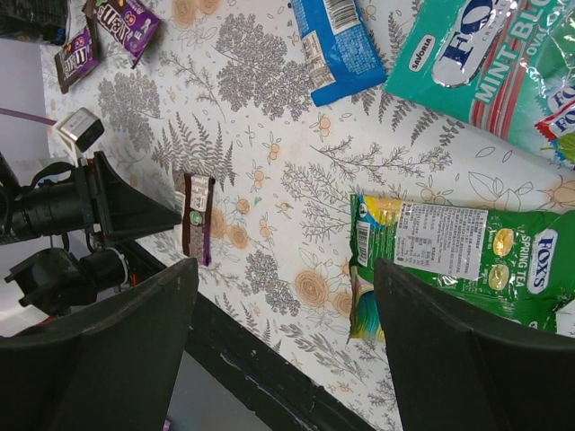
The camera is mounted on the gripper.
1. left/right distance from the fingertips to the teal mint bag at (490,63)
right: 0.121m
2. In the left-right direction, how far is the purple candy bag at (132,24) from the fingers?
left: 0.179m
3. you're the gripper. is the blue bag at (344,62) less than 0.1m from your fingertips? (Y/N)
N
